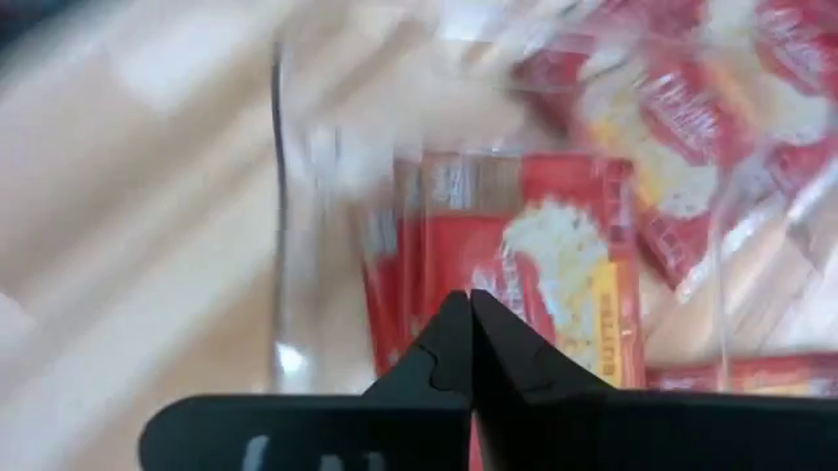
<question>tcp to the packet seen at column 530, row 229 along the approach axis, how far</question>
<answer>Around 7.9 centimeters.</answer>
<question>Which way is the packet seen at column 530, row 229 from the gripper, left or right?</question>
<answer>Right.</answer>
